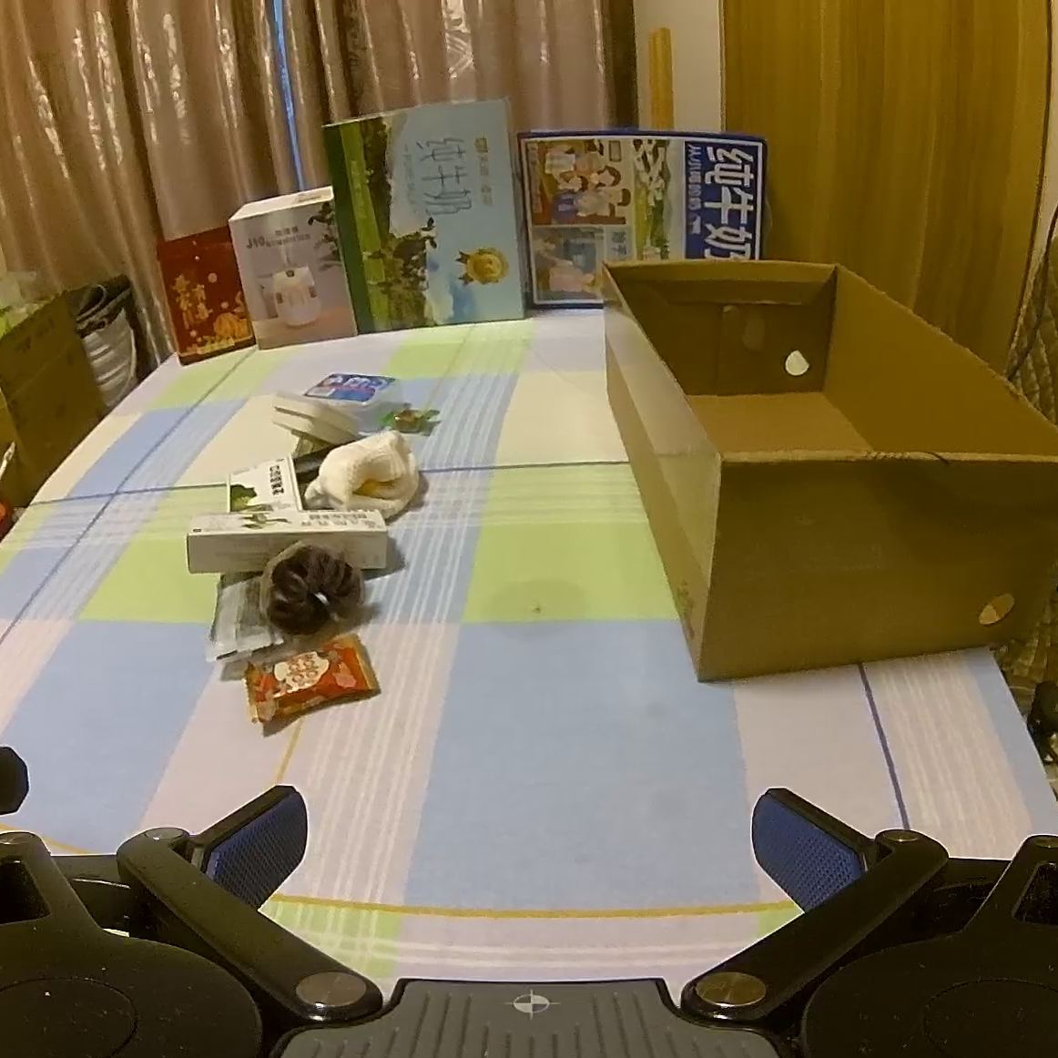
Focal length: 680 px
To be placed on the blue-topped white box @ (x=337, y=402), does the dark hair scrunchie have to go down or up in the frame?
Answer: up
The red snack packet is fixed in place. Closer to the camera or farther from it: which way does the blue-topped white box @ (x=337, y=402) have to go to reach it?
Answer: closer
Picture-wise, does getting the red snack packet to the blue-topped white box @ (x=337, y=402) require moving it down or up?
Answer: up
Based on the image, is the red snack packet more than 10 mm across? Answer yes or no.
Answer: Yes.
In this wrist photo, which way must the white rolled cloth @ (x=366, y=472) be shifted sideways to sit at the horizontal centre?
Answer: right
